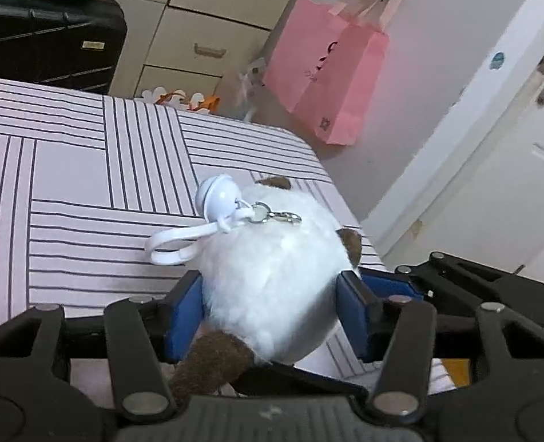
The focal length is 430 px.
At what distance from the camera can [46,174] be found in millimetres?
260

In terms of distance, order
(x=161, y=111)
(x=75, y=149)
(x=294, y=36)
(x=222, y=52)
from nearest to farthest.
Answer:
(x=75, y=149)
(x=161, y=111)
(x=294, y=36)
(x=222, y=52)

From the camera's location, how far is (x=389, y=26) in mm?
841

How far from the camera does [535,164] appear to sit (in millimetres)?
910

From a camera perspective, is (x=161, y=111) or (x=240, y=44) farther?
(x=240, y=44)

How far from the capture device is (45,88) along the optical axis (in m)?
0.314

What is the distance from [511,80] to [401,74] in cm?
23.1

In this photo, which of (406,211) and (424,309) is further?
(406,211)

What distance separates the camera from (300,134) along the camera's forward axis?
1075mm

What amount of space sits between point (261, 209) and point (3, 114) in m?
0.235

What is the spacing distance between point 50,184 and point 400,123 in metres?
0.719

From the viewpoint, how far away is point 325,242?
16.1 centimetres

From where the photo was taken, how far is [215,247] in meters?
0.160

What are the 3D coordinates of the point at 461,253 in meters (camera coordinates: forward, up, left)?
(1.127, -0.099, -0.534)

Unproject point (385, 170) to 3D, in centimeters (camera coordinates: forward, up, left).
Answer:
(86.0, 10.2, -23.4)

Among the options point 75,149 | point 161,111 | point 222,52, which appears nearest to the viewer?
point 75,149

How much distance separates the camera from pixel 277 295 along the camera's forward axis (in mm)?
143

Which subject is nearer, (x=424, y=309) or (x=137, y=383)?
(x=137, y=383)

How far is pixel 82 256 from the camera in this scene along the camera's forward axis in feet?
0.769

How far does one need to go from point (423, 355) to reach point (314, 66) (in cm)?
93.4

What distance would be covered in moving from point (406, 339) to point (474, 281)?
4.94 inches

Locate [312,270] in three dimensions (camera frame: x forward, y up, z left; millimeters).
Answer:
(151, -18, -14)

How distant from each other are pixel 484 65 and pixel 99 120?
2.153ft
